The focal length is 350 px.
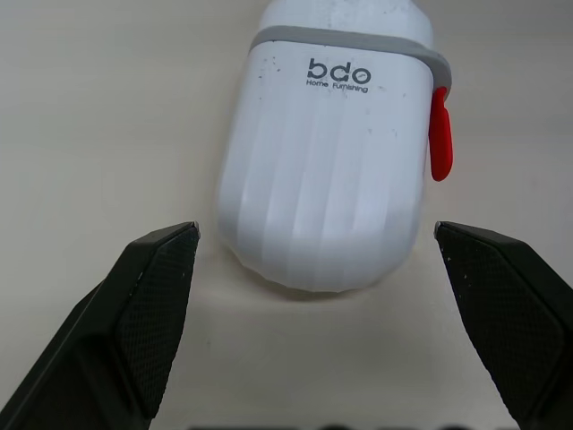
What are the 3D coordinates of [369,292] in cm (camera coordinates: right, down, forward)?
(2.4, 2.3, 10.3)

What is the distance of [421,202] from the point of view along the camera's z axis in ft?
0.324

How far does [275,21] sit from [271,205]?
63 mm

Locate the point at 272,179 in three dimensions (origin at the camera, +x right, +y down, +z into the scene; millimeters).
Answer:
(-4, -9, 95)

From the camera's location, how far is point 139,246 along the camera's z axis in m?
0.074

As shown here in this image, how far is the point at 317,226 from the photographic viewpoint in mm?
92

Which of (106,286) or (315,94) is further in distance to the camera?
(315,94)

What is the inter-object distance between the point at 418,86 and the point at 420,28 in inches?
0.86

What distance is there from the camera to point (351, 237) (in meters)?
0.092

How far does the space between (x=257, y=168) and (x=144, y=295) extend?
0.150 feet

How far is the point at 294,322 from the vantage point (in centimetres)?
10.1

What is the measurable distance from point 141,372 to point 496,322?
0.072 metres

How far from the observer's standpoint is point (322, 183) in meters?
0.095

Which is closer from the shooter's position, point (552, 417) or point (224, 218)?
point (552, 417)

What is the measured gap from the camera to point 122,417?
2.44 inches

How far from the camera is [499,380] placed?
74 millimetres

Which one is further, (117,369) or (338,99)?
(338,99)

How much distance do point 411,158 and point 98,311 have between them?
0.084 meters

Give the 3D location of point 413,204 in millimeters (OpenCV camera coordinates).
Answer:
(34, -3, 96)

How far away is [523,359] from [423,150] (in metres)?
0.060

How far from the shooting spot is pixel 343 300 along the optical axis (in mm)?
103
